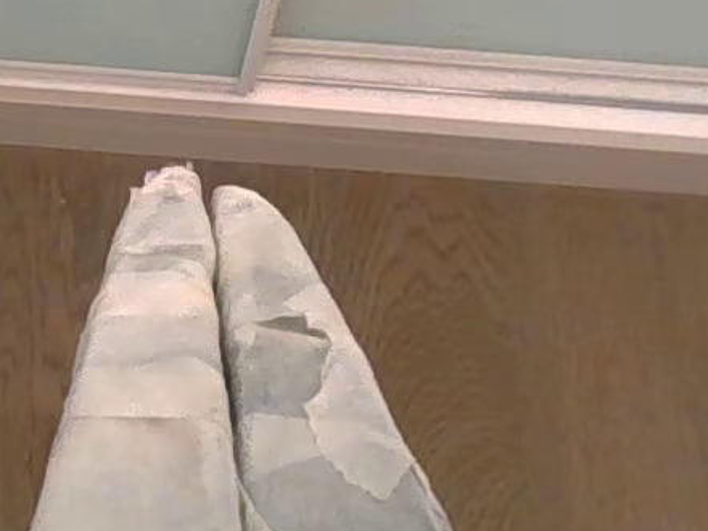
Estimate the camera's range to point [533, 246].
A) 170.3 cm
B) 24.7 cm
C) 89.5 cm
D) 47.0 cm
C
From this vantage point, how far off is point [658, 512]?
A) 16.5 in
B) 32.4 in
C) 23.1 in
B
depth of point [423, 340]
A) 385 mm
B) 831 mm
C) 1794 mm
B
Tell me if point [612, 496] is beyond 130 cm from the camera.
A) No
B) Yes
A
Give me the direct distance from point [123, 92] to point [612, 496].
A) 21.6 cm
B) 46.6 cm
B
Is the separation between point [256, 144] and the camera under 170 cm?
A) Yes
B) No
A
